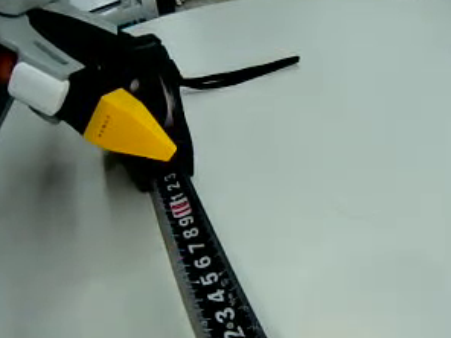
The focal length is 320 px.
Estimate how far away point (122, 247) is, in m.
0.171
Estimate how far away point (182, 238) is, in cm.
15.3
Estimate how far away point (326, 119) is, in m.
0.237
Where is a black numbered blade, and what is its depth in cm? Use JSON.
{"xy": [230, 337], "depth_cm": 11.8}
